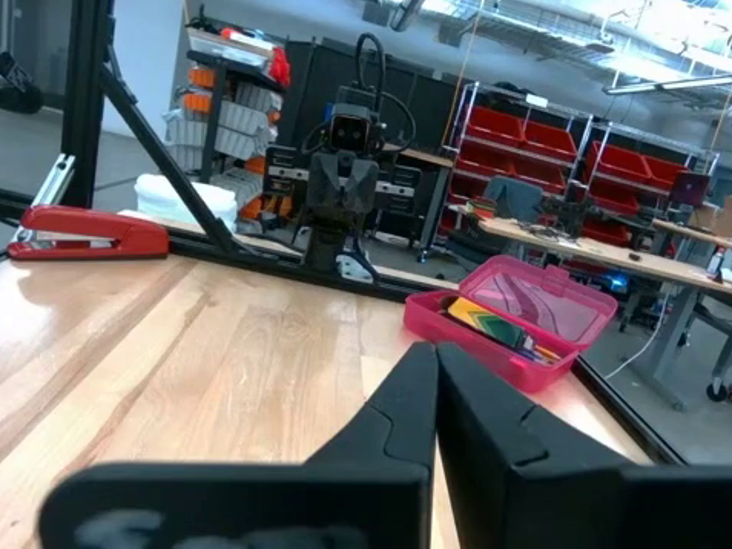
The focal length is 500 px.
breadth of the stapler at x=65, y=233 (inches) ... 2.3
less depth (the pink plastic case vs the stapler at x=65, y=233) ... stapler
